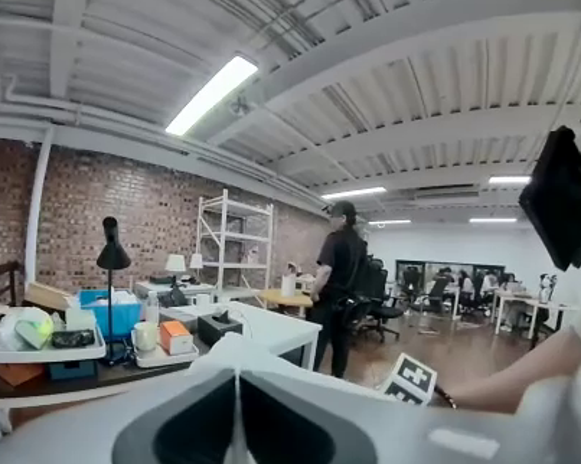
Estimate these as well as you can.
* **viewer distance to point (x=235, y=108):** 1.84m
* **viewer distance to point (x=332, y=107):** 2.67m
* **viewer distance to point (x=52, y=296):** 0.53m
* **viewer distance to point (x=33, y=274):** 1.19m
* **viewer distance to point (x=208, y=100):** 1.57m
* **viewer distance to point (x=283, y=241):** 4.64m
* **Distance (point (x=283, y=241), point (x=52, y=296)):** 4.19m
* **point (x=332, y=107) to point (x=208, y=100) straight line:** 1.66m
